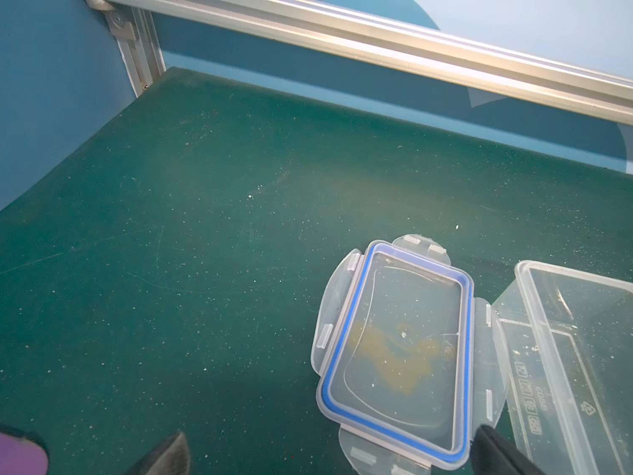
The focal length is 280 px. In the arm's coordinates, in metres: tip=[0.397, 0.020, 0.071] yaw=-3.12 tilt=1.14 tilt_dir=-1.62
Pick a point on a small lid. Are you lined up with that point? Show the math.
Small lid: pixel (400, 349)
Going straight down, the gripper lands at: (309, 457)
Offset right in the picture ≈ 0.056 m
Offset up in the picture ≈ 0.056 m
Picture right, in the arm's axes = (cos(yaw), sin(yaw)) = (cos(-3.12), sin(-3.12)) = (-1.000, -0.022)
Picture up, in the arm's axes = (-sin(yaw), cos(yaw)) = (0.022, -1.000)
Move = offset right · picture right + offset up · picture up = 0.056 · (-1.000, -0.022) + 0.056 · (0.022, -1.000) = (-0.055, -0.057) m
New position = tip + move = (0.397, 0.020) + (-0.055, -0.057) = (0.342, -0.037) m
Distance to move = √((-0.055)² + (-0.057)²) = 0.079 m
Lined up (within 0.02 m)? 0.079 ≥ 0.02, so no
